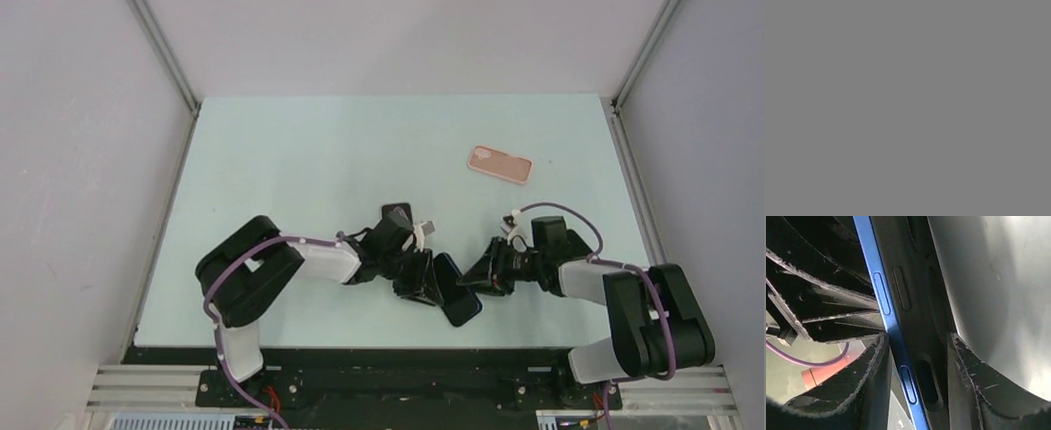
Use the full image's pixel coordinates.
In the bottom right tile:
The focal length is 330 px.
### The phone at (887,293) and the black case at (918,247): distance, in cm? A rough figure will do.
approximately 3 centimetres

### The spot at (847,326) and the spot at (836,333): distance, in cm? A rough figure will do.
approximately 1 centimetre

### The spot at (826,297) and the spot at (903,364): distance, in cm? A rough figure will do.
approximately 8 centimetres

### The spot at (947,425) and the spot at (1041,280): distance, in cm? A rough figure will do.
approximately 8 centimetres

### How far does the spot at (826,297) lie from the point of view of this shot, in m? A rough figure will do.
approximately 0.20 metres

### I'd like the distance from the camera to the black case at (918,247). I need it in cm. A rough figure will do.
approximately 15 centimetres

